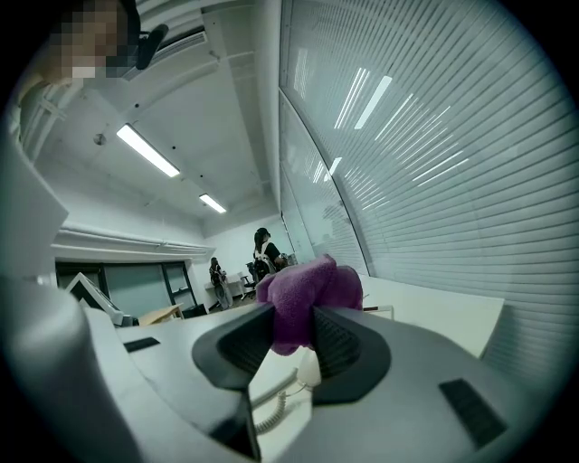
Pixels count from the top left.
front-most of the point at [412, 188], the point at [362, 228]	point at [412, 188]
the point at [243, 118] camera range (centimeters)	198.3
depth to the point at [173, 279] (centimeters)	302.2
